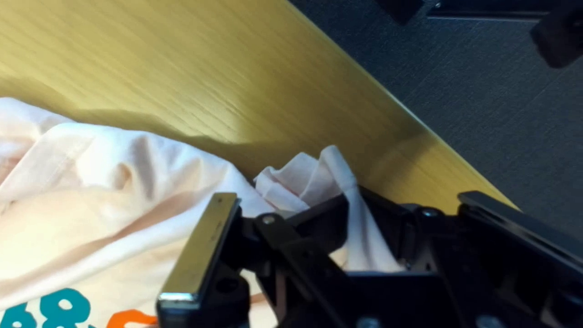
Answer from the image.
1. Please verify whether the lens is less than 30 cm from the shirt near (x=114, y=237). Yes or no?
yes
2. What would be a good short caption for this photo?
Robot gripper over crumpled white fabric
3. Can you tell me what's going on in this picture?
A black gripper is at a crumpled piece of pale fabric with colourful printing, which lies on a yellowish wood-grain table above a dark floor.
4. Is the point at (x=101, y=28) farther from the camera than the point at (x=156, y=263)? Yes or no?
no
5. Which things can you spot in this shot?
Printed white cloth, wooden tabletop, black gripper, dark floor
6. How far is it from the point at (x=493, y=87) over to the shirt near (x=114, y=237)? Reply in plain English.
Around 96.2 cm, point to point.
